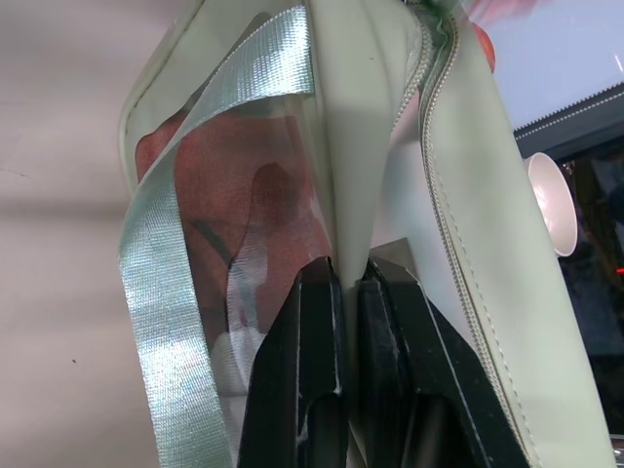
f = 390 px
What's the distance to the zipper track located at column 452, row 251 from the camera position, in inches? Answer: 4.3 in
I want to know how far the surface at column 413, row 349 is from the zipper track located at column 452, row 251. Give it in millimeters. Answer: 55 mm
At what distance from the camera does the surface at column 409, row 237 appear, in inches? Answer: 4.4 in
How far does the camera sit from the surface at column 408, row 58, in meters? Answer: 0.103 m
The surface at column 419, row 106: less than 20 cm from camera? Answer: yep
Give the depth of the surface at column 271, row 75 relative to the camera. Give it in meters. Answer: 0.088 m
